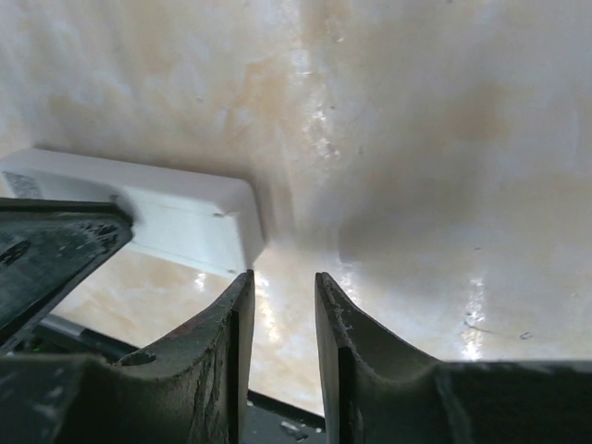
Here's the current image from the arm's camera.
- From the camera's point of view, which is nearer: the point at (250,18) or the point at (520,38)?
Options: the point at (520,38) | the point at (250,18)
- the point at (520,38)
- Can you tell how far the point at (122,58) is from the camera?
Options: 10.3 cm | 15.0 cm | 32.0 cm | 21.9 cm
- 15.0 cm
- Which is further into the scene, the point at (397,350) or the point at (265,178)?
Options: the point at (397,350) | the point at (265,178)
- the point at (265,178)
- What is the distance between the camera and the point at (208,388)?
Options: 6.7 cm | 10.8 cm | 4.2 cm | 2.6 cm
- 6.7 cm
- What depth does the camera see the point at (272,214) at?
Options: 3.4 cm | 1.6 cm | 15.6 cm | 7.3 cm
- 15.6 cm
